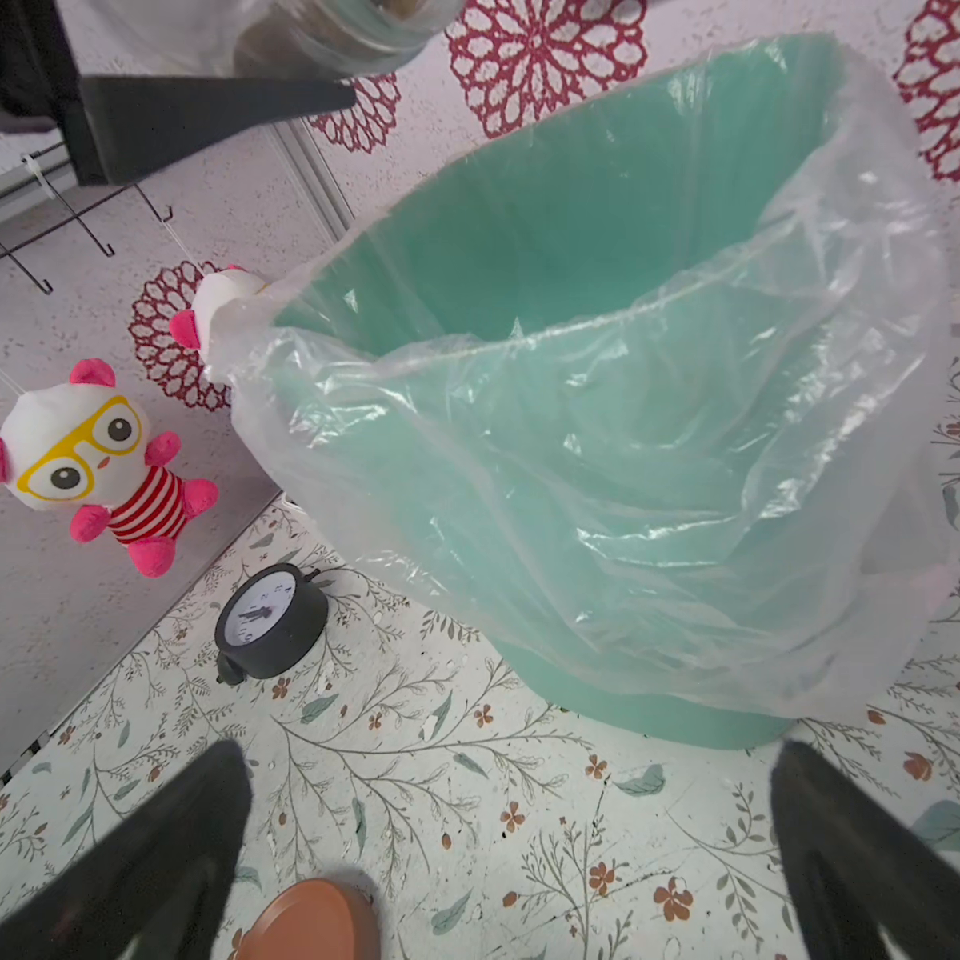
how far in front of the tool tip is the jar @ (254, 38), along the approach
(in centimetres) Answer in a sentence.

Along the tool axis, the jar @ (254, 38) sits beyond the tool tip by 11.8 centimetres.

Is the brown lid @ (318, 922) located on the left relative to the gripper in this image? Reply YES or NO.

YES

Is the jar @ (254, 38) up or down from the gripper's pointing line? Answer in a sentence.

For pointing at the jar @ (254, 38), the required vertical shift in the gripper's own frame is up.

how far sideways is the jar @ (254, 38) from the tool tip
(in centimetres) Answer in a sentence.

The horizontal offset in the image from the tool tip to the jar @ (254, 38) is 7.3 centimetres to the left.

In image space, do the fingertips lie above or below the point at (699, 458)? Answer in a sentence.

In the frame, the fingertips are below the point at (699, 458).

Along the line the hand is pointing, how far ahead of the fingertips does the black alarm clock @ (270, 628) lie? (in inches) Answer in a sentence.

The along-axis distance from the fingertips to the black alarm clock @ (270, 628) works out to 11.0 inches.

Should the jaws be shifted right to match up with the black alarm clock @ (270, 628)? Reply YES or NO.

NO

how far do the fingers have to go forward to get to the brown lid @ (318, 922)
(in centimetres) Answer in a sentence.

Looking down the gripper's axis, the fingertips are behind the brown lid @ (318, 922) by 9.6 centimetres.

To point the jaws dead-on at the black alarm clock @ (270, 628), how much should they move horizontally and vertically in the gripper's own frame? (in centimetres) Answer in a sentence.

To line the gripper up with the black alarm clock @ (270, 628) in its own frame, it should move 20.4 centimetres to the left and 22.1 centimetres down.

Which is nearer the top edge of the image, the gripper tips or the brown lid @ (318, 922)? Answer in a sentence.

The gripper tips are closer to the top edge than the brown lid @ (318, 922).

